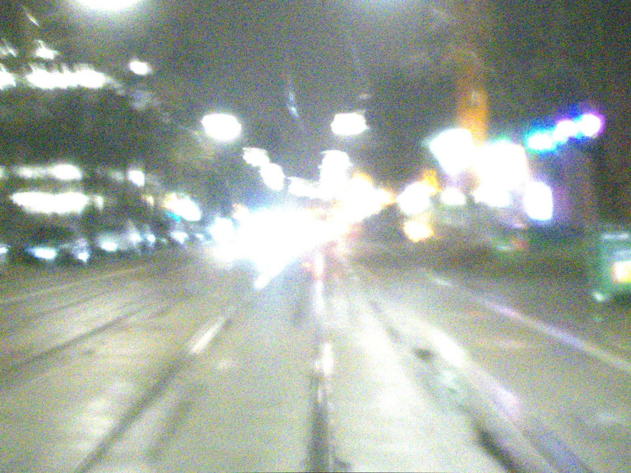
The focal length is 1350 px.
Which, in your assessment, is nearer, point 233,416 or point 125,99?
point 233,416

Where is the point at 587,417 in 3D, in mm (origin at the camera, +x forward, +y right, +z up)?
(10971, 2217, -1463)

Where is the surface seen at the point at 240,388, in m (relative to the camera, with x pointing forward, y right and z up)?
(12.68, -0.70, -1.41)

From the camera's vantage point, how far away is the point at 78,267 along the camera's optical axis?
4709 centimetres

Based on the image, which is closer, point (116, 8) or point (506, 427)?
point (506, 427)

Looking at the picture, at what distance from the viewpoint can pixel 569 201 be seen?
45681 millimetres

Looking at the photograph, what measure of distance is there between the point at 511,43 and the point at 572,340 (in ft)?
69.8

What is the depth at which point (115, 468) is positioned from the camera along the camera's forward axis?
28.2ft

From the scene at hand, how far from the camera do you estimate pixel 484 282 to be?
3736 centimetres

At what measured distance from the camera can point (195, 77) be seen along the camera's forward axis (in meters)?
57.9

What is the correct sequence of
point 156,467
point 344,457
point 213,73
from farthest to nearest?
point 213,73, point 344,457, point 156,467

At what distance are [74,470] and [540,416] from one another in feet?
13.0

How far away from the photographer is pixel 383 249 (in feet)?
215

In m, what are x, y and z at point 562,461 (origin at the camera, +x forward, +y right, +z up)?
(8.86, 1.62, -1.47)

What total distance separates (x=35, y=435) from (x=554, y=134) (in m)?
29.6

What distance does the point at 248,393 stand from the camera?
1228 cm

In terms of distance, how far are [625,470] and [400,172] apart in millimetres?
57204

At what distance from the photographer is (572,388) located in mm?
12996

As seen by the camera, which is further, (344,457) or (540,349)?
(540,349)

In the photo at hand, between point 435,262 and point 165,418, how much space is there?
5495cm

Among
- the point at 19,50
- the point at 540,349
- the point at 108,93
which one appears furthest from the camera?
the point at 108,93

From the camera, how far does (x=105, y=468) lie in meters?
8.62

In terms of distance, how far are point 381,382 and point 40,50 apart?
2888cm
